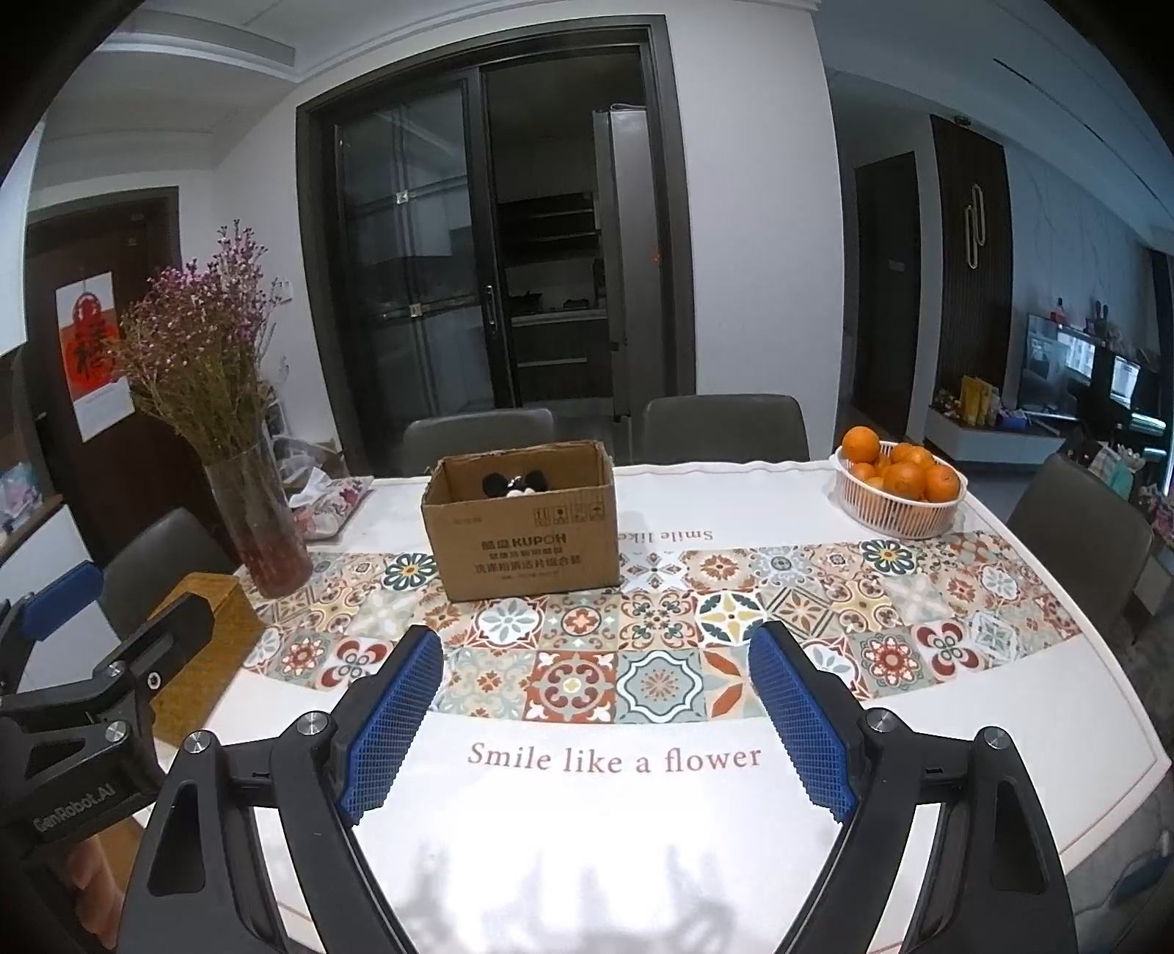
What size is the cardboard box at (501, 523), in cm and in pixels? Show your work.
Real span ≈ 23.2 cm
Opposite edges: (427, 531), (616, 511)
Span in the image = √((616 − 427)² + (531 − 511)²) = 190 px
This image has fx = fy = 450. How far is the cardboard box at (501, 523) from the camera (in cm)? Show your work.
Depth = focal length × real span / span in the image = 450 × 23.2 / 190 = 54.9 cm
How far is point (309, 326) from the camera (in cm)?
159.3
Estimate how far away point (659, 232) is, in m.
1.56
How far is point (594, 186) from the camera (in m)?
2.98
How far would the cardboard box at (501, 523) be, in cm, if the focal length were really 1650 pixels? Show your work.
Depth = focal length × real span / span in the image = 1650 × 23.2 / 190 = 201.5 cm
